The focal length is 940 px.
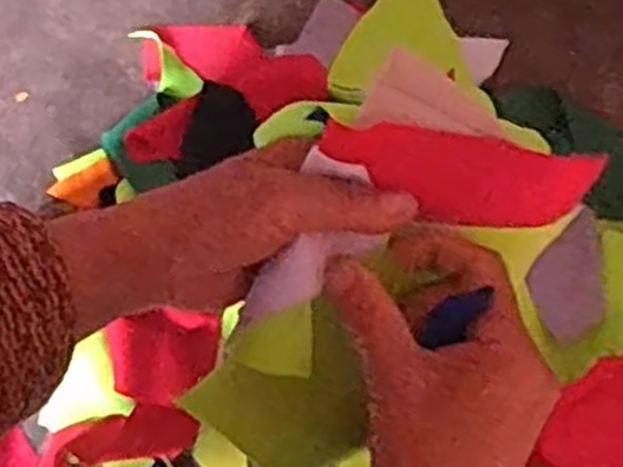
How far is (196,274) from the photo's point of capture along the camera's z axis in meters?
0.388

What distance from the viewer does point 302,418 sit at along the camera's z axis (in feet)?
1.411

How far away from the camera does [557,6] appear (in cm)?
95.4

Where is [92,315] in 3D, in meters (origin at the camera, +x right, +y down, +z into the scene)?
(-0.090, 0.034, 0.379)

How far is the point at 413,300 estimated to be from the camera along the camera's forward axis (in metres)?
0.414

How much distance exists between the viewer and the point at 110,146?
835 millimetres

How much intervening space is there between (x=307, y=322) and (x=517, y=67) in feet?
1.967

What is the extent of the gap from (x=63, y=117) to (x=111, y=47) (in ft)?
0.267

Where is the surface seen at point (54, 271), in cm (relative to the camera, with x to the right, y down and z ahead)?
(-10.1, 1.6, 36.3)

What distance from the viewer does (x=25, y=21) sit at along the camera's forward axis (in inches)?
33.49

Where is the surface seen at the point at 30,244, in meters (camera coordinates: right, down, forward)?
(-0.113, 0.005, 0.365)

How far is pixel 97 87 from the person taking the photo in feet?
2.826

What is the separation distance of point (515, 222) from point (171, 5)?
0.555m

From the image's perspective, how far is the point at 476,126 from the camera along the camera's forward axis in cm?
41.1

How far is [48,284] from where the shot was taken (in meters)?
0.362
